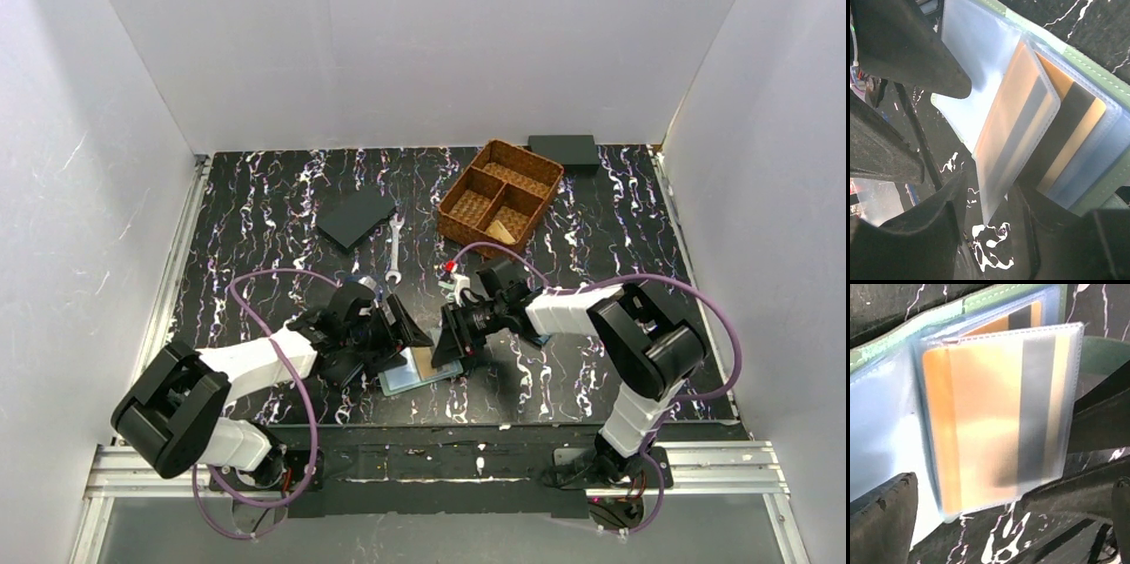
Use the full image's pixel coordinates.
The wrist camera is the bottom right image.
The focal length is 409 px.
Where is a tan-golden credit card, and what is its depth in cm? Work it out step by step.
Position in the image: (980, 426)
Edge pixels: (928, 431), (1071, 410)
Size in pixels = √((1071 − 928)² + (431 − 410)²) = 145 px
True size ≈ 5.8 cm
Distance = focal length × true size / size in pixels = 409 × 5.8 / 145 = 16.4 cm
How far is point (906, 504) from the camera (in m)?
0.14
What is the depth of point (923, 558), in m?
0.21
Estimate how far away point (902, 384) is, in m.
0.14
